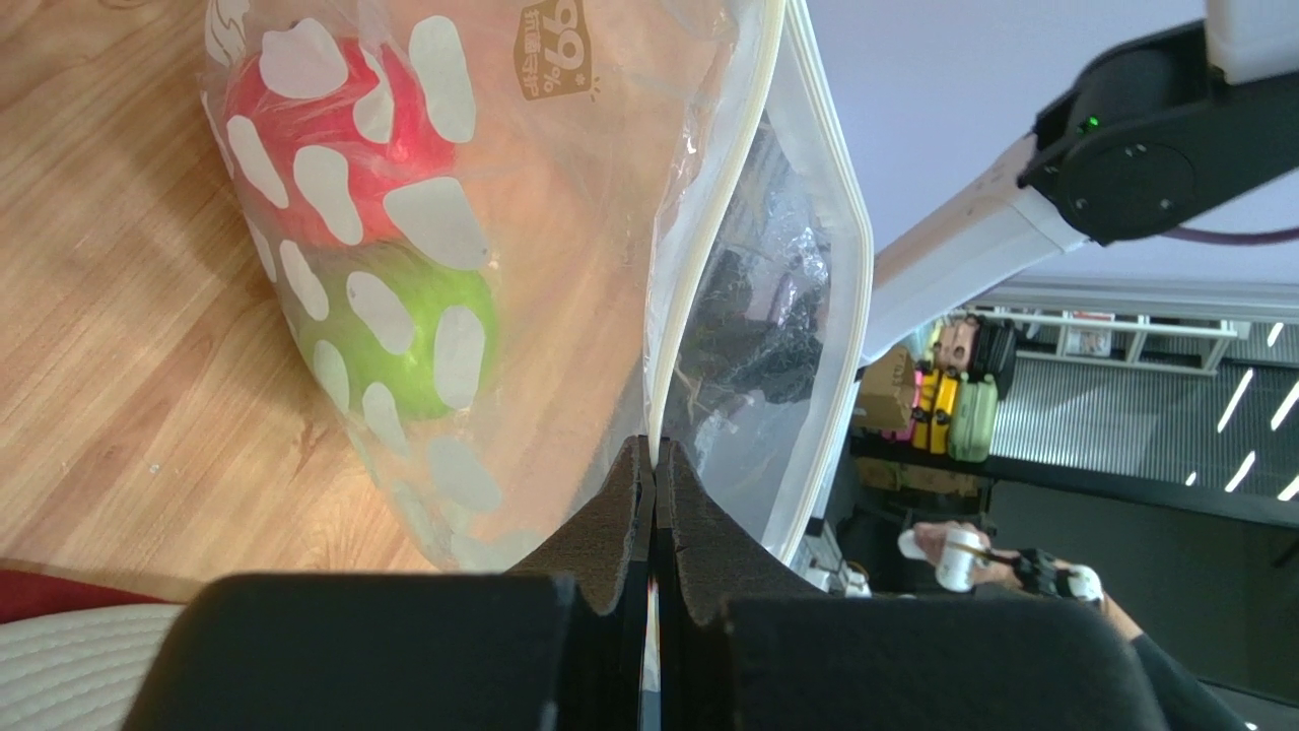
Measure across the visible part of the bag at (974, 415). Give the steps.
Physical size ≈ 51.7 cm
Endpoints: (965, 461), (981, 382)
Size in the image = √((981 − 965)² + (461 − 382)²) = 81 px
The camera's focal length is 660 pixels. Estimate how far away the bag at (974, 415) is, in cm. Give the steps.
Depth = focal length × physical size ÷ size in the image = 660 × 51.7 ÷ 81 = 421.3 cm
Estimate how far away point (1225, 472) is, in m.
3.76
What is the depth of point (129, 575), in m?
0.24
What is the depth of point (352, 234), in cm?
20.4
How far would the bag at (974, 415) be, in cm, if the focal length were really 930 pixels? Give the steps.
Depth = focal length × physical size ÷ size in the image = 930 × 51.7 ÷ 81 = 593.6 cm
